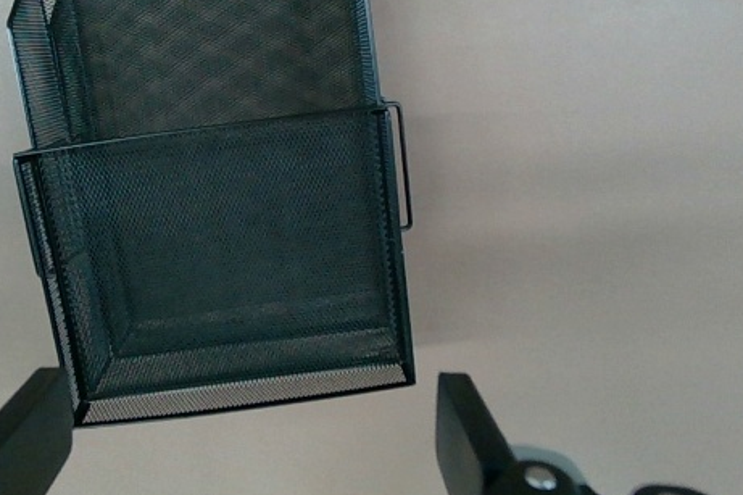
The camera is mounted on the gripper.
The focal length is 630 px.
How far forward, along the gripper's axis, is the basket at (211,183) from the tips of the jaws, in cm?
40.0
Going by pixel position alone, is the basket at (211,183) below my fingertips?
no
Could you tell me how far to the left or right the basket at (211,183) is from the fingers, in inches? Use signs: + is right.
-2.6
